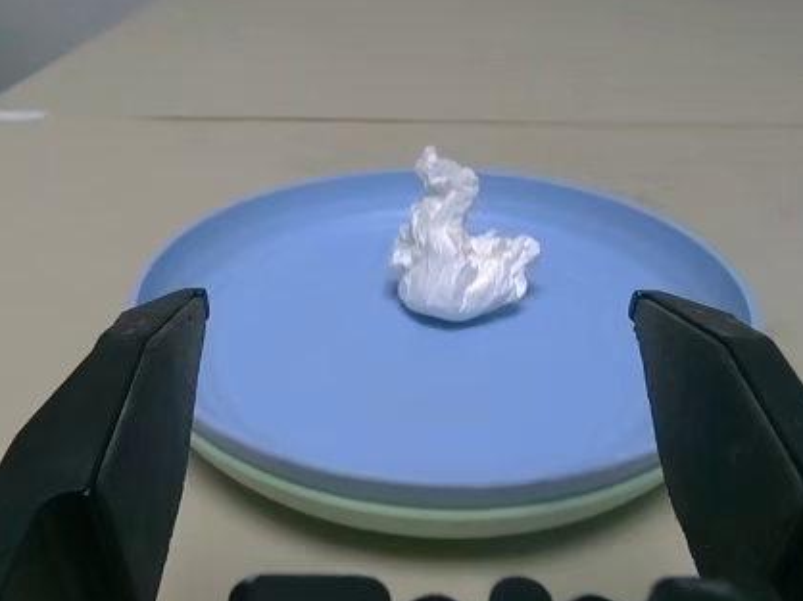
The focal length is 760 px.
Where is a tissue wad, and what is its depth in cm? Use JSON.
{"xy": [462, 250], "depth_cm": 25.8}
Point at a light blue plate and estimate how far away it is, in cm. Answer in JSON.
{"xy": [312, 365], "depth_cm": 24.5}
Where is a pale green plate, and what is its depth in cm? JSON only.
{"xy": [425, 523], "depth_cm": 17.9}
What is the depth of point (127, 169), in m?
0.425
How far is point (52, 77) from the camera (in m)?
0.604
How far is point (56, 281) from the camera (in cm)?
31.6
